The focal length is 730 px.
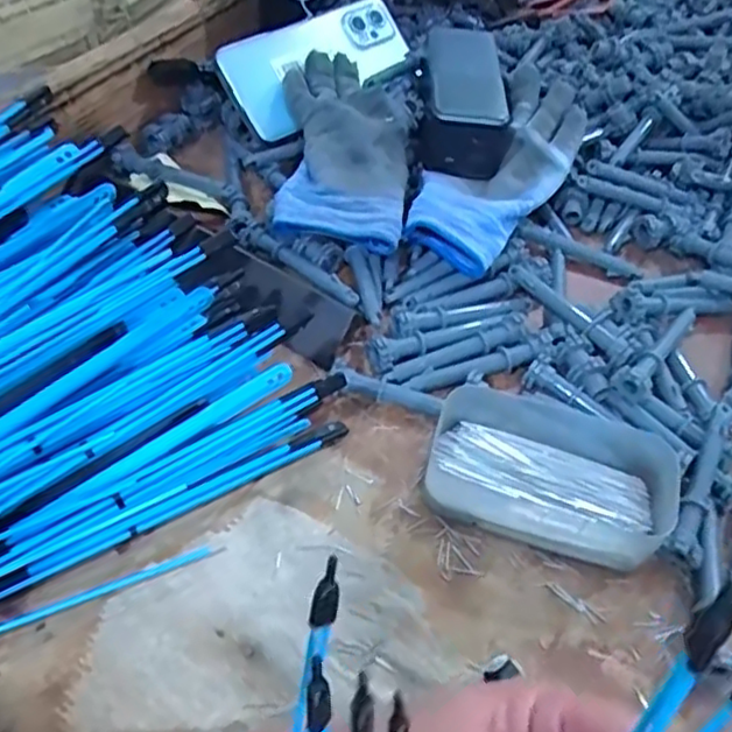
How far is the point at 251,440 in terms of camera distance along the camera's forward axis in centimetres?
36.4

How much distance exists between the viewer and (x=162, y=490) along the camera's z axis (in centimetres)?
34.6

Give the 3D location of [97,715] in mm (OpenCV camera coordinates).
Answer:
(-110, 143, 300)

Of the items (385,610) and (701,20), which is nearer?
(385,610)

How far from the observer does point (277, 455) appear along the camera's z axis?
0.38m

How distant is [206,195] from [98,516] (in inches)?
10.11

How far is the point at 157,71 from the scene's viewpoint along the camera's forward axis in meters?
0.53

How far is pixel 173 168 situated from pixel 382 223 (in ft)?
0.53

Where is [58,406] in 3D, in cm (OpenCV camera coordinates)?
(-13.1, 1.7, 31.2)

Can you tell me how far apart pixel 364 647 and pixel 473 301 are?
23.0 cm

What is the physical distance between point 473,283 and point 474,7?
35.9cm

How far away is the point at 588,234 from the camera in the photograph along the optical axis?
1.754 ft

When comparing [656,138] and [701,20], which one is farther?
[701,20]

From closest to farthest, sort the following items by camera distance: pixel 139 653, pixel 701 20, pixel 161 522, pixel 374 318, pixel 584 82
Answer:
pixel 139 653, pixel 161 522, pixel 374 318, pixel 584 82, pixel 701 20

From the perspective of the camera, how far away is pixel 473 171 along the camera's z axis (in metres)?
0.53

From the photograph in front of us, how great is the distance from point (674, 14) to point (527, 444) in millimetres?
505

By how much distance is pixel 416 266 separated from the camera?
0.49 meters

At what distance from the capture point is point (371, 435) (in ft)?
1.32

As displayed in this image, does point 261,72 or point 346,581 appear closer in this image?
point 346,581

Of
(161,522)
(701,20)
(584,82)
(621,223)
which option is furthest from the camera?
(701,20)

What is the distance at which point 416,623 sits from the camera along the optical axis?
1.098 feet

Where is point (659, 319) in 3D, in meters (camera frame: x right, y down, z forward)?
(0.187, -0.029, 0.467)

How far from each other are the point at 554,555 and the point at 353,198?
25.5 centimetres
